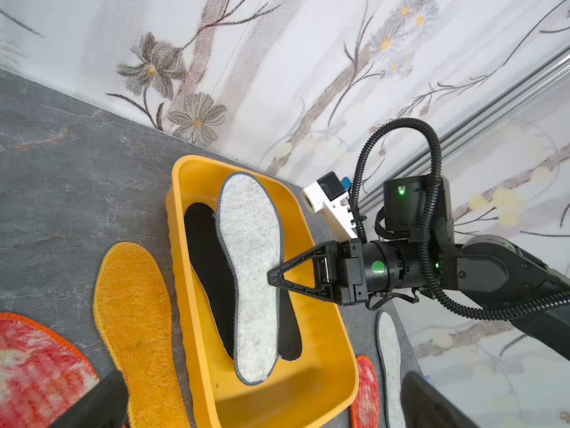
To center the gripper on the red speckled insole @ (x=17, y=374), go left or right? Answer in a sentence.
To center on the red speckled insole @ (x=17, y=374), the arm must translate left.
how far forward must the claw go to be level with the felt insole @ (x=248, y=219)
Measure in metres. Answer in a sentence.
Along the tool axis, the felt insole @ (x=248, y=219) sits beyond the tool tip by 0.237 m.
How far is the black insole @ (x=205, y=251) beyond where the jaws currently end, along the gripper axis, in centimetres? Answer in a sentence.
The remaining forward travel before the fingers are even with the black insole @ (x=205, y=251) is 27.0 cm.
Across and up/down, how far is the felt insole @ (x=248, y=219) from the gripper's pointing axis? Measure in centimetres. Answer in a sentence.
To line the gripper up with the felt insole @ (x=248, y=219) in its own frame, it should move 2.2 cm left and 4.4 cm down.
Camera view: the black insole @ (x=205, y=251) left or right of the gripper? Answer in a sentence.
Measured against the claw, the black insole @ (x=205, y=251) lies left.
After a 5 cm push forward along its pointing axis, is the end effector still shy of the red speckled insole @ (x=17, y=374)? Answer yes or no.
yes
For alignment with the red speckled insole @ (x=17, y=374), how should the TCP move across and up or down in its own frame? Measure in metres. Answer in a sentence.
In the gripper's frame, pointing the fingers straight at the red speckled insole @ (x=17, y=374) calls for a shift of 0.204 m left and 0.105 m down.
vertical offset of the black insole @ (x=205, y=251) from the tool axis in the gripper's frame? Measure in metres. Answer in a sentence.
The TCP, moving up or down in the tool frame to center on the black insole @ (x=205, y=251), needs to go 0.104 m down.
